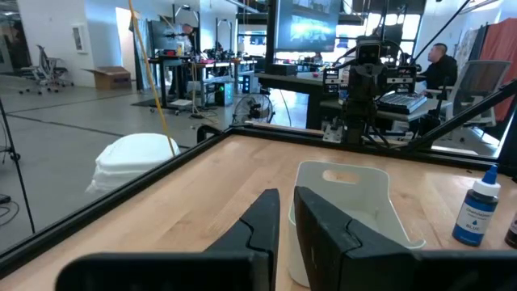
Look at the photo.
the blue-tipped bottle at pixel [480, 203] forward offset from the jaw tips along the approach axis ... 21.3cm
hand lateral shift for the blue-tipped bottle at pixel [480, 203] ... right 29.0cm
